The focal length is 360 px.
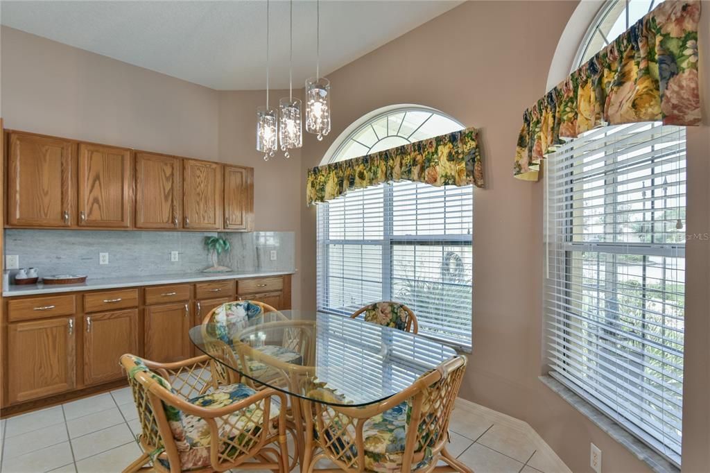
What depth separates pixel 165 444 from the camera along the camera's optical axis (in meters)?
1.36

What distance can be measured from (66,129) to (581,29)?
4.05m

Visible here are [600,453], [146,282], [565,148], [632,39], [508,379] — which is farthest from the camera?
[146,282]

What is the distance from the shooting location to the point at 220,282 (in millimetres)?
3652

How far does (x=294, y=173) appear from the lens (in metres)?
4.36

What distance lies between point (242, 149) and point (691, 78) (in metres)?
3.97

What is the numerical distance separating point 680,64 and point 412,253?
7.24ft

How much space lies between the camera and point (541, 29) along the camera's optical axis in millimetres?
2193

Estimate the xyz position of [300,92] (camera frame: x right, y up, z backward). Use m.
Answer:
(-0.65, 1.72, -4.29)

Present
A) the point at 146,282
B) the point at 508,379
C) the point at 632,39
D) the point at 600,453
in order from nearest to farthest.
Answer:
the point at 632,39 < the point at 600,453 < the point at 508,379 < the point at 146,282

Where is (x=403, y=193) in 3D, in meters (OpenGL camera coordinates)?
(0.45, 0.39, -3.29)

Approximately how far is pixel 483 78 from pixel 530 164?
839mm

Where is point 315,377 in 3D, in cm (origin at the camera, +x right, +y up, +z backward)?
(-19, -66, -168)

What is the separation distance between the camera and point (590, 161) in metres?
1.84

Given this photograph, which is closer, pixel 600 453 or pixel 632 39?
pixel 632 39

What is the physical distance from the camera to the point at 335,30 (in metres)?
3.03

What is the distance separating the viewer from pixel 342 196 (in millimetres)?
3838

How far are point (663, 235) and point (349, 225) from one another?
2732 mm

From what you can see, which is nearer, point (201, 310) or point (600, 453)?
point (600, 453)

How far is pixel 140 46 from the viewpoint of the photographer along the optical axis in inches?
128

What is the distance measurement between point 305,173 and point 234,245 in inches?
47.2

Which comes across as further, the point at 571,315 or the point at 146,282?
the point at 146,282

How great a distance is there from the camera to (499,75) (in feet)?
8.05
